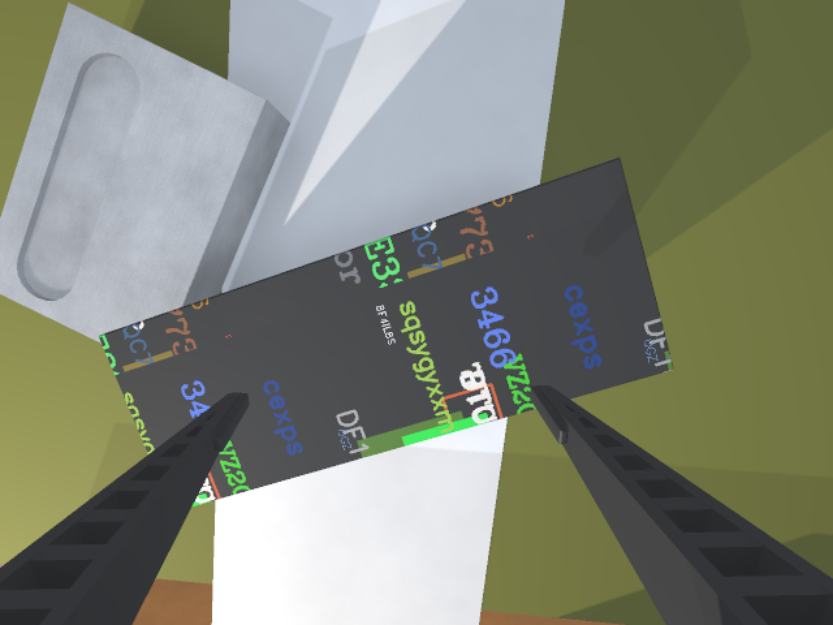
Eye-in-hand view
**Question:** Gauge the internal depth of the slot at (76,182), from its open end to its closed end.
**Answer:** Approximately 5 mm

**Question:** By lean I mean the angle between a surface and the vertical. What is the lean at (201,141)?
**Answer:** Approximately 90°

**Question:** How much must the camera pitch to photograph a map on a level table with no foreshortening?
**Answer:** Approximately 9°

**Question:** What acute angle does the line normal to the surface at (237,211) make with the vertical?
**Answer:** Approximately 90°

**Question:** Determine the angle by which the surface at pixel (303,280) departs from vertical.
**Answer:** Approximately 90°

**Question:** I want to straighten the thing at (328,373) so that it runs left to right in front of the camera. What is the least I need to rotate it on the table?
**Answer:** Approximately 18°

